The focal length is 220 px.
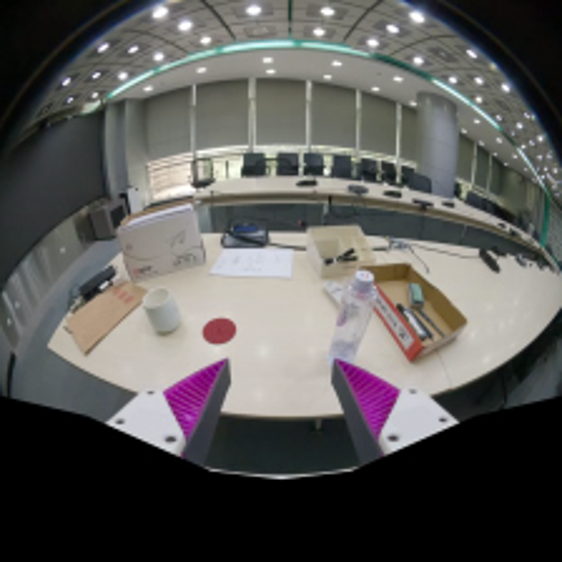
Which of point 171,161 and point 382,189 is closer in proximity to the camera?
point 382,189

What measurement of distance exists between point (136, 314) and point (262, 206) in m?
1.987

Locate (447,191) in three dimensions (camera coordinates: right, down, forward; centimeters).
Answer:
(346.9, -184.3, 328.8)

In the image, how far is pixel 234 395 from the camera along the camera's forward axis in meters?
0.397

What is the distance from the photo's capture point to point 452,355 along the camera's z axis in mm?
440

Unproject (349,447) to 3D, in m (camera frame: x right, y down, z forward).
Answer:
(0.366, 0.909, 0.874)

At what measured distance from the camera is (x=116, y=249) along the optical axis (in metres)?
2.686

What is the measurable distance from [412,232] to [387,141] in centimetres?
417.4

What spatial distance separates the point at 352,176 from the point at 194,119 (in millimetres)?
4216

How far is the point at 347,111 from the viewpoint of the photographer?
4.142m

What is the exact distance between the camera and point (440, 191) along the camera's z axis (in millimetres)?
3369

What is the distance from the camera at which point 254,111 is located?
13.058 ft

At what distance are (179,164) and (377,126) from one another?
524.0 centimetres

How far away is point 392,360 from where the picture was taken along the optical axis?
46.1cm

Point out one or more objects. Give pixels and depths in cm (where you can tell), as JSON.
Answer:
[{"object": "white cup", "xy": [164, 312], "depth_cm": 48.5}, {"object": "open cardboard box", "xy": [417, 307], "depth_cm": 58.9}, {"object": "white box", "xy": [161, 239], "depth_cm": 68.1}, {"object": "clear bottle", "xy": [355, 312]}, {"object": "broad pale table", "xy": [277, 352], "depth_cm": 49.4}, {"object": "small red disc", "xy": [219, 329], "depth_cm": 54.5}]

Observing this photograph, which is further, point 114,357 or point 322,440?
point 322,440

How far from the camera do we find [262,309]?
613 millimetres

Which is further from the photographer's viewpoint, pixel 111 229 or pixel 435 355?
pixel 111 229
